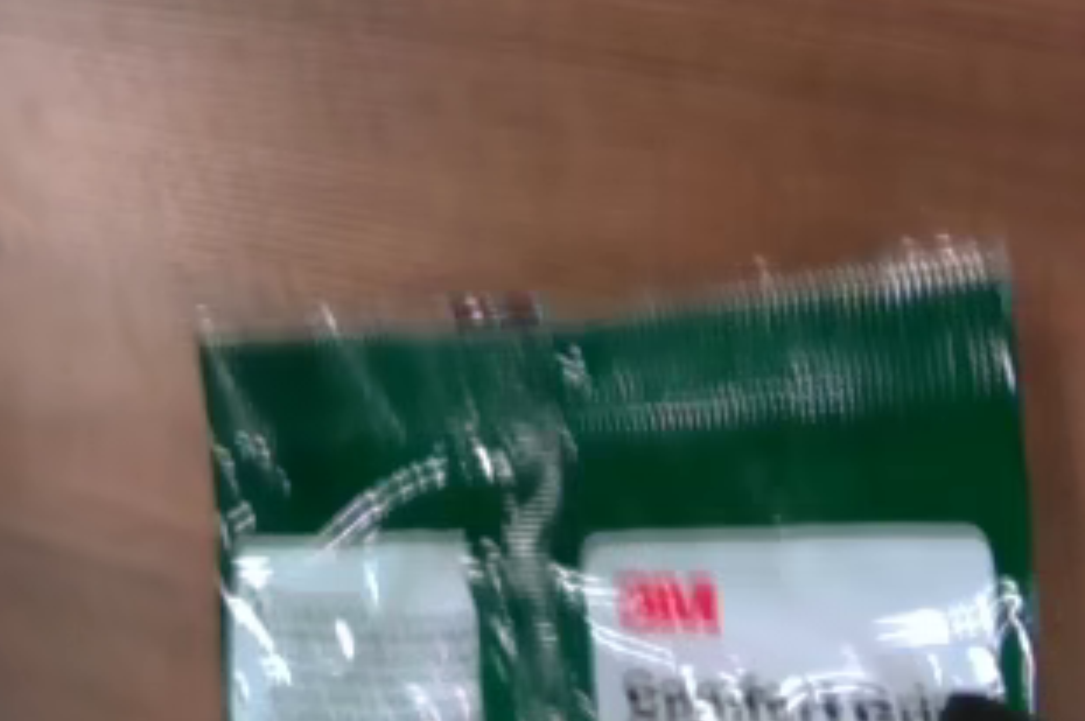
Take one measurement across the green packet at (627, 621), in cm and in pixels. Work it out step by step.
Actual size ≈ 13.6 cm
Endpoints: (225, 648), (1032, 595)
Size in the image = √((1032 − 225)² + (648 − 595)²) = 809 px
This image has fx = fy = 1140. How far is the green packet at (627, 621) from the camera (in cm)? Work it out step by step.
Distance = focal length × actual size / size in the image = 1140 × 13.6 / 809 = 19.2 cm
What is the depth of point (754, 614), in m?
0.174
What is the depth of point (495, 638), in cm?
19.4
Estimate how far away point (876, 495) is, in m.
0.173
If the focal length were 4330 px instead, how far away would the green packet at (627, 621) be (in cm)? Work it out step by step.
Distance = focal length × actual size / size in the image = 4330 × 13.6 / 809 = 72.8 cm
